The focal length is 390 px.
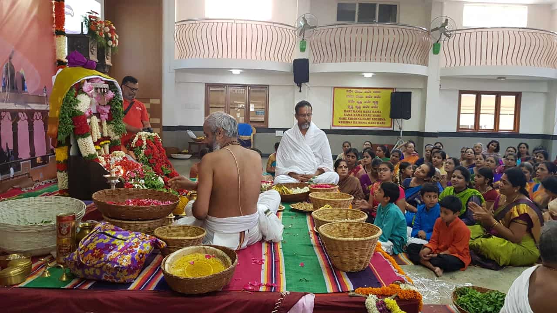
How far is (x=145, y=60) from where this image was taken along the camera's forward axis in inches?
429

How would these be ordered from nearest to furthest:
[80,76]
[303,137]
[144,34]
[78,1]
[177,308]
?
[177,308], [80,76], [303,137], [78,1], [144,34]

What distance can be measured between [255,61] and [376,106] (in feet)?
13.1

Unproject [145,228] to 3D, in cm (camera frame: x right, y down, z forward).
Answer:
(-92, 50, 270)

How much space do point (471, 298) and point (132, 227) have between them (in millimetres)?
2364

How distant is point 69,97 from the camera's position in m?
3.67

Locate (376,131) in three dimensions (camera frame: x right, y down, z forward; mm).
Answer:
(2963, -759, 11812)

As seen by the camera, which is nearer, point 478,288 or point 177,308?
point 177,308

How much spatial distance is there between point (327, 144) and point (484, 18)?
9218 millimetres

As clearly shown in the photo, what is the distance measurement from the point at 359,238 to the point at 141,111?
3821 mm

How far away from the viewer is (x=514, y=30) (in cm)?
1120

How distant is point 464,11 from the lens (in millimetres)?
11570

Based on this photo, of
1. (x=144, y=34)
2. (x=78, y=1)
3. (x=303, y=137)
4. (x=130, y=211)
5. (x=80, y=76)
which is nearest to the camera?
(x=130, y=211)

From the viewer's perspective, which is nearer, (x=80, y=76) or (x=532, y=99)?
(x=80, y=76)

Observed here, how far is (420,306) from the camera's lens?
7.30ft

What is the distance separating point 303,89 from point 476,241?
818 cm

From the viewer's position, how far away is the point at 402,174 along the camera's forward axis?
215 inches

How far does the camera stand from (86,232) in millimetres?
2459

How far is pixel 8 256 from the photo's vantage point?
2.34 m

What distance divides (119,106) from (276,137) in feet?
24.9

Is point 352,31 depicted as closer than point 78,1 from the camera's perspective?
No

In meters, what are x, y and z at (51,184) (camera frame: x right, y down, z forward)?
(-3.40, 0.41, 5.84)

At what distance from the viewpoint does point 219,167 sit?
257cm
